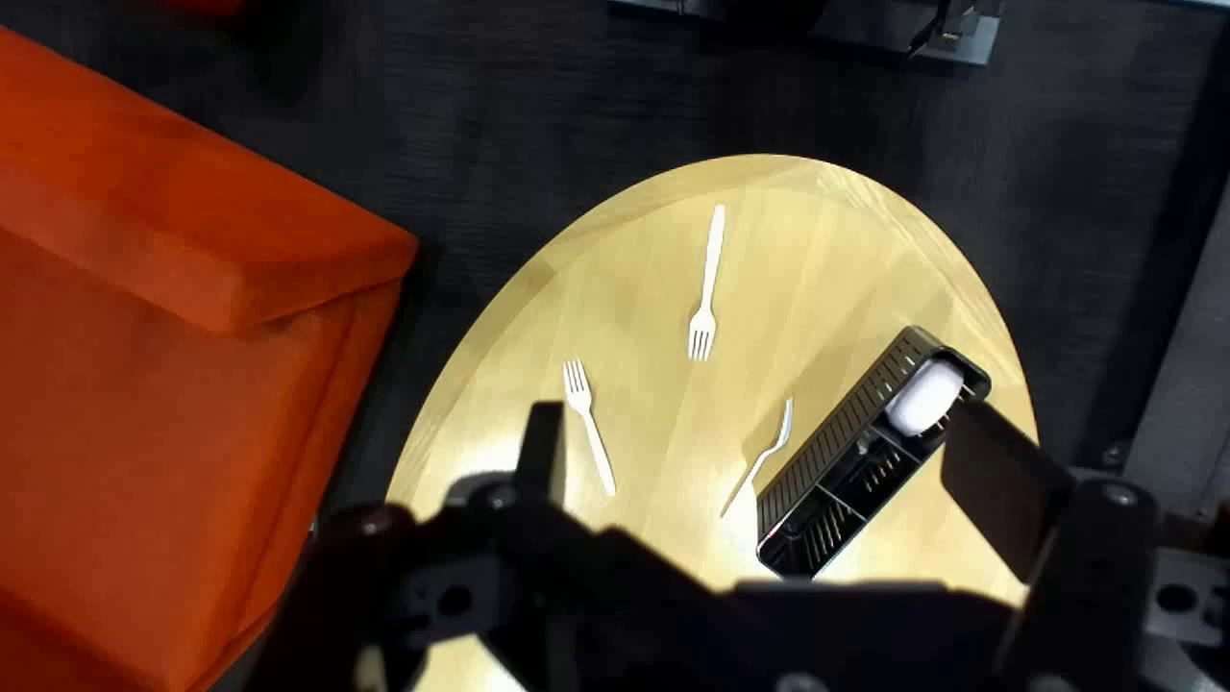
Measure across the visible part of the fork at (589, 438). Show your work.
Physical size ≈ 15.4 cm
Opposite edges: (568, 360), (603, 490)
Size in the image = √((603 - 568)² + (490 - 360)²) = 135 px
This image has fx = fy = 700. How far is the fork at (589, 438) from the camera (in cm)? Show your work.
Distance from the camera = focal length · physical size / size in the image = 700 · 15.4 / 135 = 79.9 cm
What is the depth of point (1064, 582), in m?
0.087
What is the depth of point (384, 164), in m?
1.239
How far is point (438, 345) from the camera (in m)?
1.312
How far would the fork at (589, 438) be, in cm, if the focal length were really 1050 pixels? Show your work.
Distance from the camera = focal length · physical size / size in the image = 1050 · 15.4 / 135 = 119.8 cm
